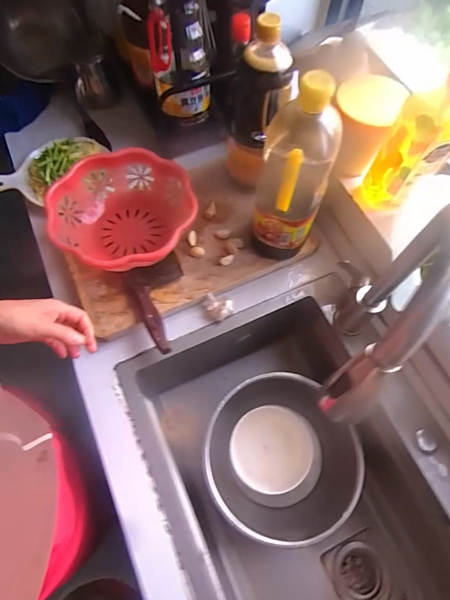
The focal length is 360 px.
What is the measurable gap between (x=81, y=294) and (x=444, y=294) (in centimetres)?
57.5

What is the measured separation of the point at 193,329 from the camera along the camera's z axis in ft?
2.128

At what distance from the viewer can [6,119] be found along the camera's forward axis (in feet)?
2.748

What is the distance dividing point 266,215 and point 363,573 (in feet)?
2.395

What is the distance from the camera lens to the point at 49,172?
722 millimetres

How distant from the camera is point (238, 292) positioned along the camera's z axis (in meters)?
0.682

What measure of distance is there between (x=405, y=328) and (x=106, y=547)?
0.964 metres

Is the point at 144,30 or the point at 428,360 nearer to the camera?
the point at 428,360

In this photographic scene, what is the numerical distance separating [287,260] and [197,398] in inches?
14.39

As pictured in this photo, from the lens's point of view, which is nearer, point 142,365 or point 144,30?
point 142,365

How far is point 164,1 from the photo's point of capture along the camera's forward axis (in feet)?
2.138

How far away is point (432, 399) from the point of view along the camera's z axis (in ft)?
1.907

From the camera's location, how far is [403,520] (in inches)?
26.72

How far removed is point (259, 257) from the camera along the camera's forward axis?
0.681m

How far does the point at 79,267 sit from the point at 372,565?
0.794 meters

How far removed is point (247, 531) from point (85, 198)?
2.194 ft

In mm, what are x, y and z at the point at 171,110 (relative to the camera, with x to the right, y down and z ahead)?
(-112, -393, 740)

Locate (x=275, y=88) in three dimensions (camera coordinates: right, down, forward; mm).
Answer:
(77, -326, 552)

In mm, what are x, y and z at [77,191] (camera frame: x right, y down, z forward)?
(-278, -205, 673)

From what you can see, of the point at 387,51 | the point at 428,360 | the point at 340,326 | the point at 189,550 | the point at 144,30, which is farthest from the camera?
the point at 387,51

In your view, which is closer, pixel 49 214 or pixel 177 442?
pixel 49 214

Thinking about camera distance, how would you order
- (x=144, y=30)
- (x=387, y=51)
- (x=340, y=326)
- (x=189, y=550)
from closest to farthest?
1. (x=189, y=550)
2. (x=340, y=326)
3. (x=144, y=30)
4. (x=387, y=51)

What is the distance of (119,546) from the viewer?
90.1 cm
